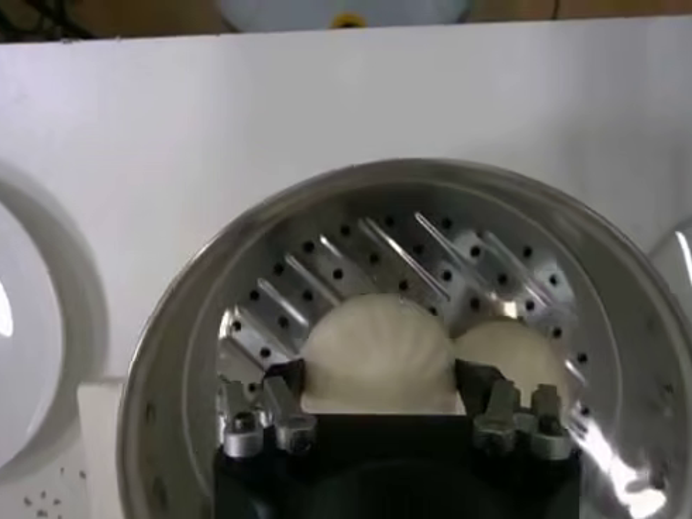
depth offset point (59, 274) relative to point (306, 306): 6.1 inches.
further back: point (47, 30) or point (45, 343): Point (47, 30).
point (131, 296) distance from viewpoint: 17.6 inches.
range to point (227, 40): 16.9 inches.
point (131, 296)–point (227, 40) distance: 10.0 inches.
point (302, 150)–point (306, 306) distance: 7.7 inches.
depth to point (302, 150): 17.2 inches.
